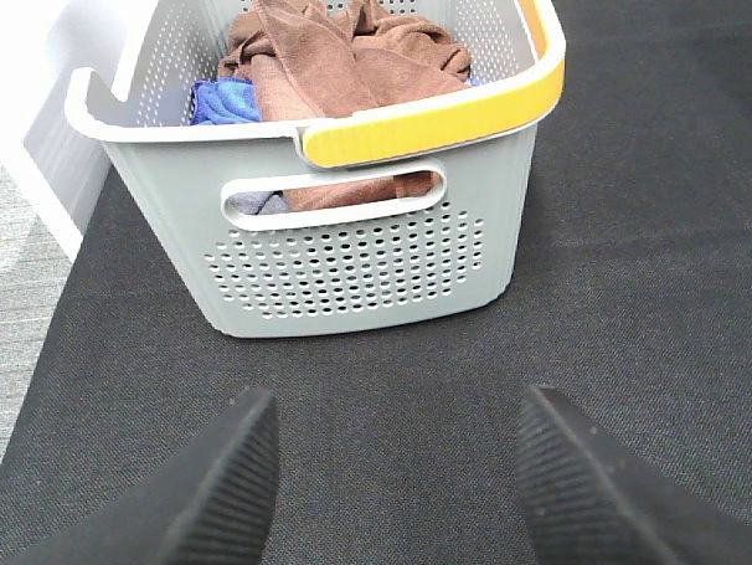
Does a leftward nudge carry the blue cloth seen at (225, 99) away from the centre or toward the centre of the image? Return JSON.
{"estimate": "away from the centre"}

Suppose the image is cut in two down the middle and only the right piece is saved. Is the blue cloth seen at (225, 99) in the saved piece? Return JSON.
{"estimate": "no"}

